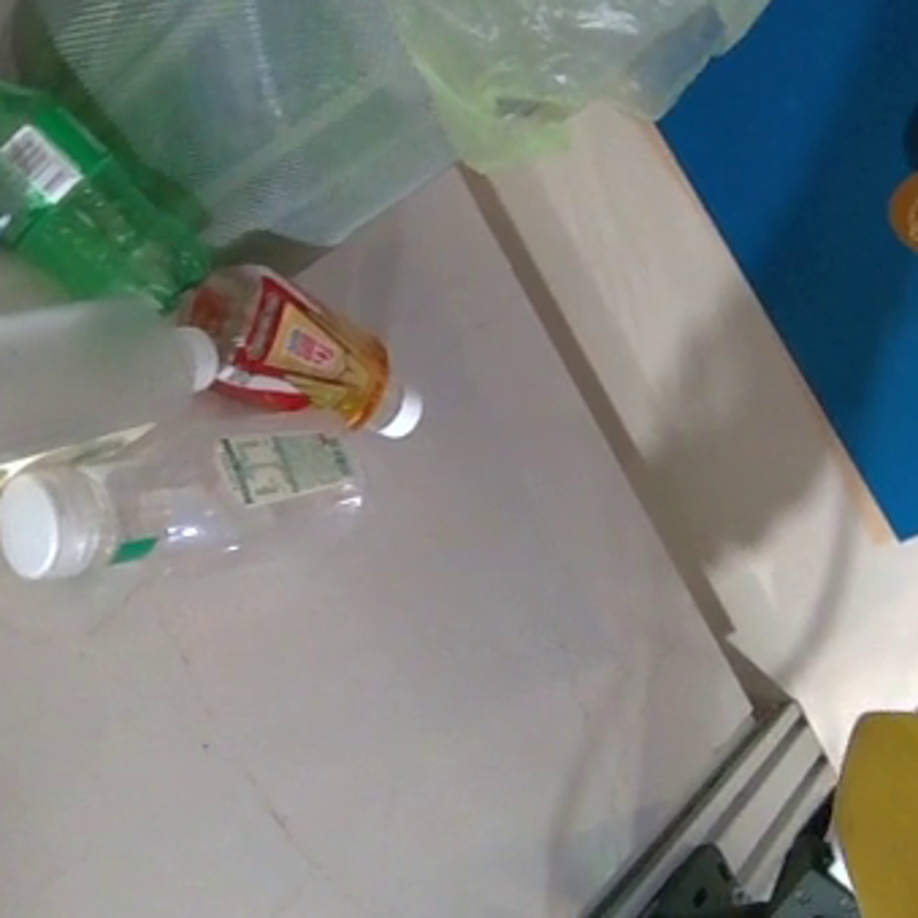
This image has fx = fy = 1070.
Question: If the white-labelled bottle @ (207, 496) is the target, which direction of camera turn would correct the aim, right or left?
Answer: Left

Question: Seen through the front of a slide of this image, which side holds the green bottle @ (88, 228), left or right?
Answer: Left

